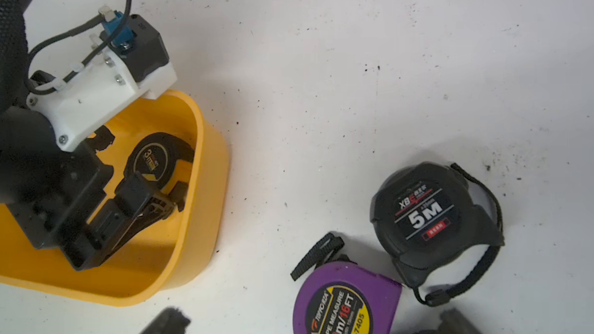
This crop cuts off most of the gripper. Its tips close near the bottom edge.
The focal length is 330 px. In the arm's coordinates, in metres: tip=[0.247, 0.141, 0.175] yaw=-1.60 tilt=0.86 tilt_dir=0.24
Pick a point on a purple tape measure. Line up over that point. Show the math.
Purple tape measure: at (343, 325)
Spot straight below the gripper: (368, 296)
Error right in the picture ≈ -0.018 m
Error up in the picture ≈ -0.017 m
Picture right, in the arm's axes = (cos(yaw), sin(yaw)) = (cos(-1.60), sin(-1.60)) = (-0.029, -1.000)
Picture up, in the arm's axes = (-sin(yaw), cos(yaw)) = (1.000, -0.029)
Move = error right × picture right + error up × picture up = -0.018 × (-0.029, -1.000) + (-0.017) × (1.000, -0.029) = (-0.016, 0.018) m
New position = tip + move = (0.247, 0.141) + (-0.016, 0.018) = (0.231, 0.159) m
Length of the move = √((-0.016)² + 0.018²) = 0.024 m
Lined up before moving (within 0.02 m)? 0.024 ≥ 0.02, so no
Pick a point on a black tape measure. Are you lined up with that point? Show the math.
Black tape measure: at (429, 220)
Spot straight below the gripper: (368, 296)
Error right in the picture ≈ 0.044 m
Error up in the picture ≈ 0.044 m
Picture right, in the arm's axes = (cos(yaw), sin(yaw)) = (cos(-1.60), sin(-1.60)) = (-0.029, -1.000)
Picture up, in the arm's axes = (-sin(yaw), cos(yaw)) = (1.000, -0.029)
Move = error right × picture right + error up × picture up = 0.044 × (-0.029, -1.000) + 0.044 × (1.000, -0.029) = (0.043, -0.045) m
New position = tip + move = (0.247, 0.141) + (0.043, -0.045) = (0.290, 0.096) m
Length of the move = √(0.043² + (-0.045)²) = 0.062 m
Lined up (within 0.02 m)? 0.062 ≥ 0.02, so no
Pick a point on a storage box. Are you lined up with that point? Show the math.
Storage box: at (208, 204)
Spot straight below the gripper: (368, 296)
Error right in the picture ≈ -0.127 m
Error up in the picture ≈ 0.063 m
Picture right, in the arm's axes = (cos(yaw), sin(yaw)) = (cos(-1.60), sin(-1.60)) = (-0.029, -1.000)
Picture up, in the arm's axes = (-sin(yaw), cos(yaw)) = (1.000, -0.029)
Move = error right × picture right + error up × picture up = -0.127 × (-0.029, -1.000) + 0.063 × (1.000, -0.029) = (0.067, 0.125) m
New position = tip + move = (0.247, 0.141) + (0.067, 0.125) = (0.314, 0.266) m
Length of the move = √(0.067² + 0.125²) = 0.142 m
Lined up (within 0.02 m)? 0.142 ≥ 0.02, so no
